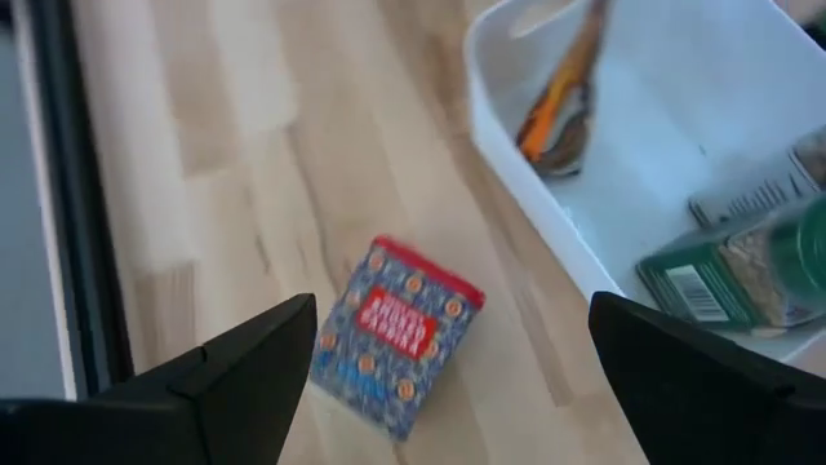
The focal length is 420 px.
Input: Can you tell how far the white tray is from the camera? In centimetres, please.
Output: 21.7 centimeters
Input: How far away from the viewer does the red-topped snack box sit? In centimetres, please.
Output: 20.3 centimeters
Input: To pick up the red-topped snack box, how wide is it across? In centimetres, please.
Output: 6.0 centimeters
